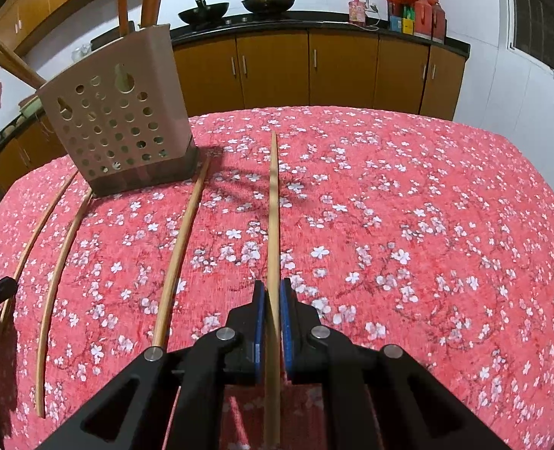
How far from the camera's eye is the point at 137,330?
113mm

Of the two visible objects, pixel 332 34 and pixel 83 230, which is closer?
pixel 83 230

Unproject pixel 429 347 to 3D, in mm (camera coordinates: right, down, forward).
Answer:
(86, 68, 97)

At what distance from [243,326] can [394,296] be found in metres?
0.092

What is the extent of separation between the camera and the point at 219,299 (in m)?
0.128

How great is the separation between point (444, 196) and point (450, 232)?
4.8 centimetres

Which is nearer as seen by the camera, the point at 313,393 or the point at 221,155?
the point at 313,393

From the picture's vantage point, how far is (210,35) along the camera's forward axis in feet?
2.867

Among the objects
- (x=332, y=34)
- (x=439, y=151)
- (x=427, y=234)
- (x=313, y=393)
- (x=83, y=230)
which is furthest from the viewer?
(x=332, y=34)

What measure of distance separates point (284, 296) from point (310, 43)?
4.342 ft

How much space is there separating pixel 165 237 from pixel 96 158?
118 millimetres

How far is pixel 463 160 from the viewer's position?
22.3 cm

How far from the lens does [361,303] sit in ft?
0.397

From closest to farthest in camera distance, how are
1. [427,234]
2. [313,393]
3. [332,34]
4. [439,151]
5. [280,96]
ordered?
[313,393] < [427,234] < [439,151] < [332,34] < [280,96]

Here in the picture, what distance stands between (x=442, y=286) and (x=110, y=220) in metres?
0.270

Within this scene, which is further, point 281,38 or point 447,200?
point 281,38

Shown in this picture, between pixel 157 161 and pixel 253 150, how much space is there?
0.096 m

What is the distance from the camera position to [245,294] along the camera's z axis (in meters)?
0.129

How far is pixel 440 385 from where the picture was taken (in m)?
0.042

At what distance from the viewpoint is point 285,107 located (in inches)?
12.06

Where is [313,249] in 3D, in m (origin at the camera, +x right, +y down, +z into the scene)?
(0.023, 0.015, 0.148)

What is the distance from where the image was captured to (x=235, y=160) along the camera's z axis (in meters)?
0.221

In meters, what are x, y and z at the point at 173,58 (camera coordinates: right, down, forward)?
(-0.090, -0.147, 0.153)
